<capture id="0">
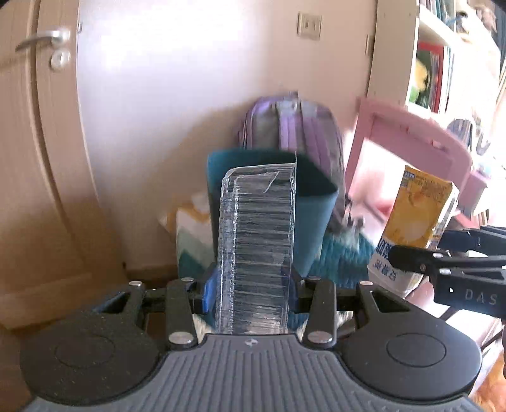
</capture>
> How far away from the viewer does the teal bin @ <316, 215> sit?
From the lens, the teal bin @ <316, 215> is about 36.0 centimeters away.
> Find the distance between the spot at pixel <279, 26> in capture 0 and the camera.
The depth of the spot at pixel <279, 26> in capture 0 is 54.0 centimeters.
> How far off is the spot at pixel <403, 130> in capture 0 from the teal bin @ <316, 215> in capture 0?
As the crow flies, the teal bin @ <316, 215> in capture 0 to the spot at pixel <403, 130> in capture 0 is 52.5 centimeters.
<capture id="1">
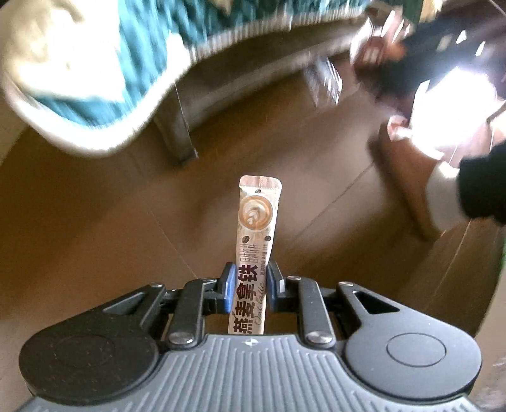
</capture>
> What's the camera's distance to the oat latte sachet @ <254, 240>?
Seen from the camera, the oat latte sachet @ <254, 240> lies at a depth of 13.8 centimeters.
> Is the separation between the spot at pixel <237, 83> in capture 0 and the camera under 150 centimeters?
Yes
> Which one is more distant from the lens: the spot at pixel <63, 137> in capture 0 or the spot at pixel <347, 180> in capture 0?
Out of the spot at pixel <63, 137> in capture 0 and the spot at pixel <347, 180> in capture 0, the one further from the camera is the spot at pixel <347, 180> in capture 0.
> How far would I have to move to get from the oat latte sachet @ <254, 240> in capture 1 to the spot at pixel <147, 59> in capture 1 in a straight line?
The real-world distance between the oat latte sachet @ <254, 240> in capture 1 and the spot at pixel <147, 59> in capture 1 is approximately 14.3 centimeters.
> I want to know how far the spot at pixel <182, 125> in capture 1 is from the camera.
The image puts the spot at pixel <182, 125> in capture 1 at a depth of 28.9 centimeters.
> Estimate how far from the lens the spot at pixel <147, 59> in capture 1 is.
From the lens, the spot at pixel <147, 59> in capture 1 is about 12.8 centimeters away.
